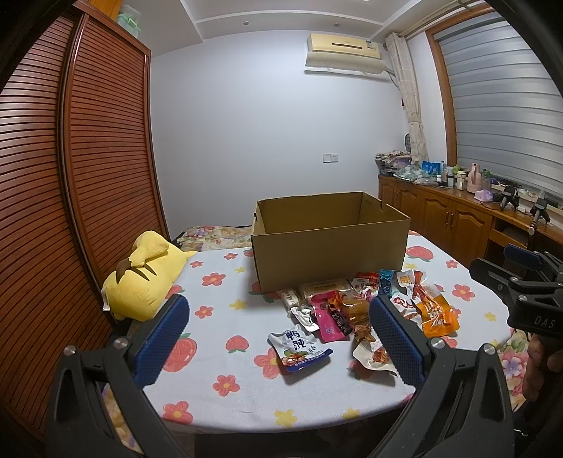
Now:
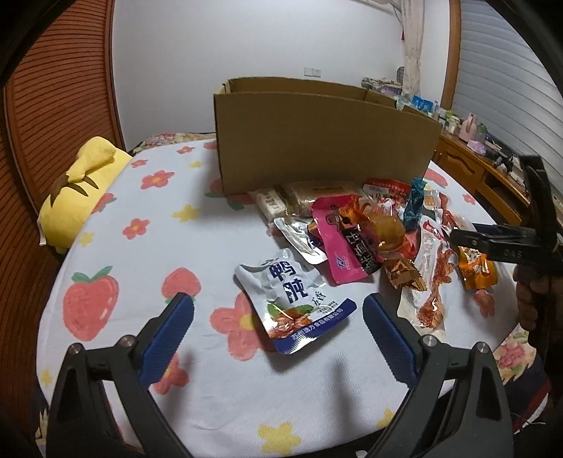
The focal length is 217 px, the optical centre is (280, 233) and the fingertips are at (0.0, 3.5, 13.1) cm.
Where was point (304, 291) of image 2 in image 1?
[304, 344]
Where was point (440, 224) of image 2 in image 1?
[411, 296]
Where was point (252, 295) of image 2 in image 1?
[277, 348]
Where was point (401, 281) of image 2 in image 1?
[360, 337]
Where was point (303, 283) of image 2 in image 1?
[304, 341]
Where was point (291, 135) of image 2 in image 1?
[300, 256]
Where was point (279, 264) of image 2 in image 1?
[291, 331]
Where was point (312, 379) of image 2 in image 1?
[306, 389]
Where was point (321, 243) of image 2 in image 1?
[316, 320]
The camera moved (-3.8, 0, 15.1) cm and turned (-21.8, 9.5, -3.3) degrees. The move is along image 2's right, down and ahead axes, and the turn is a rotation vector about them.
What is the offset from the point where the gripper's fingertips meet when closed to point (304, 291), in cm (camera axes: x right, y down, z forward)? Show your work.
Match in image 1: (304, 344)
Lens distortion: too large to triangulate
Depth: about 15.2 cm
Right of the camera = (x - centre x) * depth / focal length = (304 - 280) * 15.2 / 217 = 1.7 cm
Down from the camera = (y - centre y) * depth / focal length = (291 - 233) * 15.2 / 217 = 4.1 cm
From the fingertips = (right, down, depth) - fingertips = (1.7, 4.1, 15.2) - (0.0, 3.5, 13.1) = (1.7, 0.6, 2.1) cm
Would closing now pinch that exact spot? no
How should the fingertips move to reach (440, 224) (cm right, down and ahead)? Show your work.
Match in image 1: (411, 296)
Lens distortion: too large to triangulate
Depth: about 22.8 cm
Right of the camera: about 21.2 cm
Down from the camera: about -1.2 cm
From the fingertips = (right, down, depth) - fingertips = (21.2, -1.2, 22.8) - (0.0, 3.5, 13.1) = (21.2, -4.7, 9.7) cm
Would closing now pinch that exact spot? no
